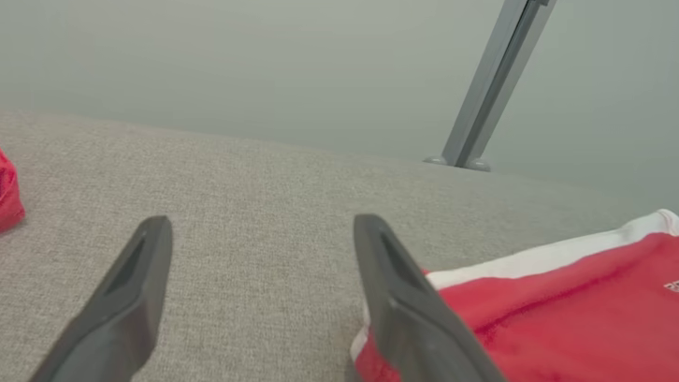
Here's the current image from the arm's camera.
Work out how far the surface at (222, 369) is from the camera's viewpoint.
=> roughly 17.2 centimeters
For this image, determine the depth of the surface at (601, 36).
=> roughly 66.6 centimeters
What is the depth value of the surface at (612, 188)?
=> roughly 80.1 centimeters
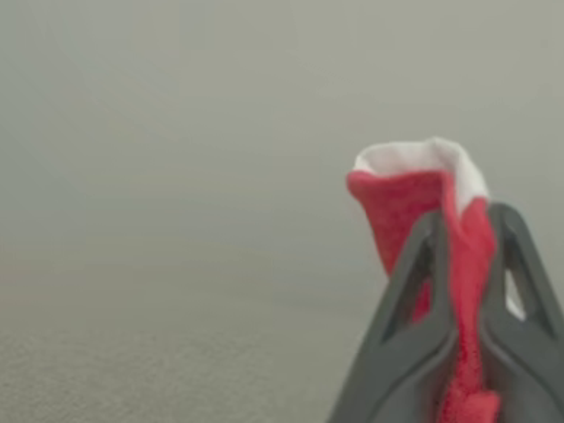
Work out how far the surface at (314, 31) is from the camera's viewpoint.
=> roughly 71.2 centimeters
For this image, determine the depth of the surface at (232, 123).
=> roughly 81.4 centimeters
What is the depth value of the surface at (131, 422)?
=> roughly 40.0 centimeters
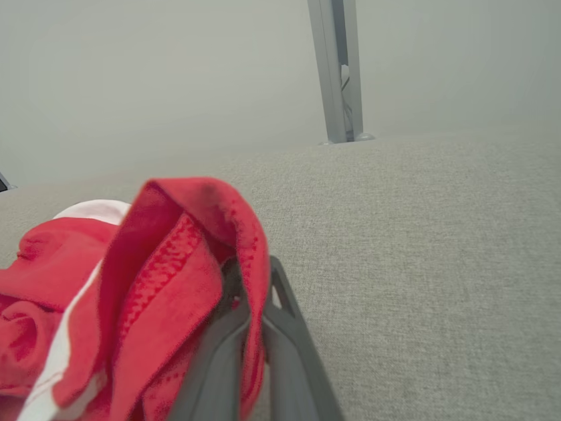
Work out how far the surface at (493, 62) is from the camera's viewpoint.
=> roughly 54.6 centimeters
For this image, determine the depth of the surface at (372, 48).
=> roughly 57.5 centimeters
What is the depth value of the surface at (296, 266)?
=> roughly 20.9 centimeters
